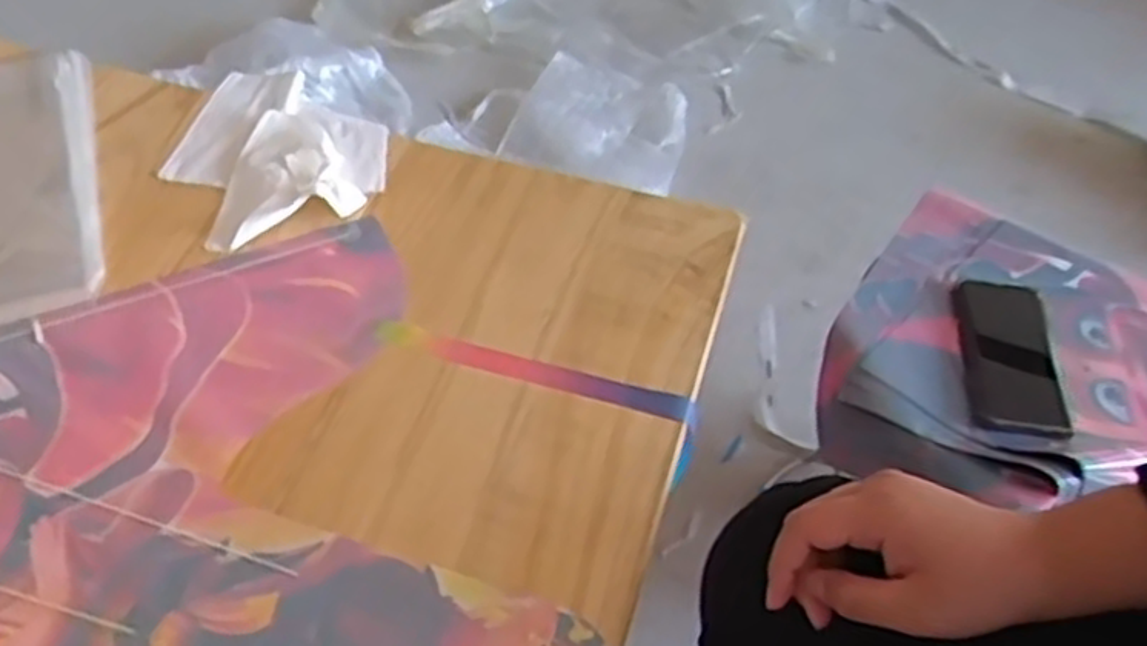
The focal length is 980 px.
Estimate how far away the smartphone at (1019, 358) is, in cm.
85.5
